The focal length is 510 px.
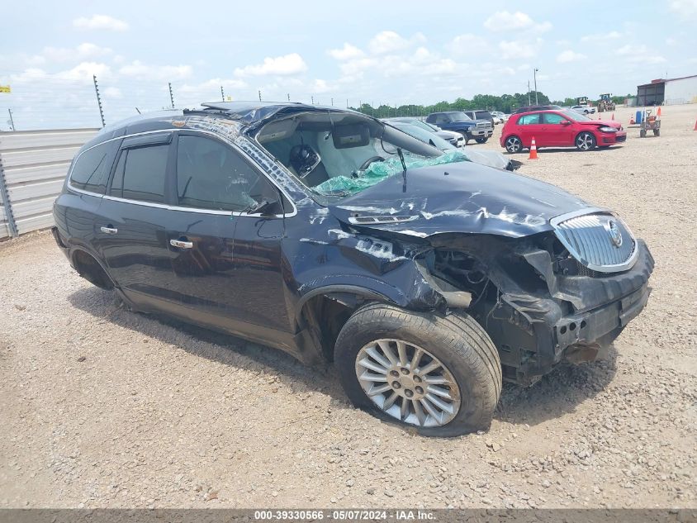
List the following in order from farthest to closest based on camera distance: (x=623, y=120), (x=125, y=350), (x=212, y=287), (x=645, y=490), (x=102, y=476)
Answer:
(x=623, y=120), (x=125, y=350), (x=212, y=287), (x=102, y=476), (x=645, y=490)

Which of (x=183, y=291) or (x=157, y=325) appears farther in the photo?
(x=157, y=325)

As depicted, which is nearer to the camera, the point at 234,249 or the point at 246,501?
the point at 246,501

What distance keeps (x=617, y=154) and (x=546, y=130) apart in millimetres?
3537

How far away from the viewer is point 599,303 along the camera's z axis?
9.36 feet

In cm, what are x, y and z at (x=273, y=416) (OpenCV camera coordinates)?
(-49, 101, 334)

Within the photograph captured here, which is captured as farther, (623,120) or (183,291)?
(623,120)

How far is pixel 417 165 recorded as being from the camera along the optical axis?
389 cm

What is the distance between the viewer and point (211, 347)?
433 centimetres

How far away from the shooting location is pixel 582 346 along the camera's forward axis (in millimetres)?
2837

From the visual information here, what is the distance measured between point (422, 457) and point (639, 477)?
1083 mm

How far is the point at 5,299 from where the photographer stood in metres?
6.13

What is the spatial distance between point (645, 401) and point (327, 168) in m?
2.58

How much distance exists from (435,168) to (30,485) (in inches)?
126

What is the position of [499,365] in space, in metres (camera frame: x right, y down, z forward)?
(0.84, 0.58, 2.84)

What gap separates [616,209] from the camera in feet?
25.4

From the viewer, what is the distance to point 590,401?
10.4 ft

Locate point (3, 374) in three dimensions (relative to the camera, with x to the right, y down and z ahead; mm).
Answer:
(-2870, 942, 4241)

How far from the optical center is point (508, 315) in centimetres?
281

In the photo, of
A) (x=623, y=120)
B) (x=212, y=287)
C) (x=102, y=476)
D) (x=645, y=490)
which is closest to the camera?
(x=645, y=490)

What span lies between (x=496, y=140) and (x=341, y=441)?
27862 mm

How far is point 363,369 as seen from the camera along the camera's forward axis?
308 centimetres

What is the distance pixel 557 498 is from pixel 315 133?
2878 mm
